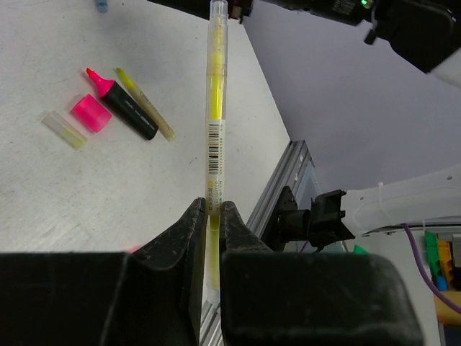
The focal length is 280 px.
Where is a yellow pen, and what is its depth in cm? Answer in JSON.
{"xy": [133, 89], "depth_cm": 32.8}
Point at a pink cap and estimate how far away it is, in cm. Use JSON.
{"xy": [88, 111], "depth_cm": 27.3}
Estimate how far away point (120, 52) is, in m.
0.330
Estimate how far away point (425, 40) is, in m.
0.238
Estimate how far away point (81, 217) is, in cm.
26.5
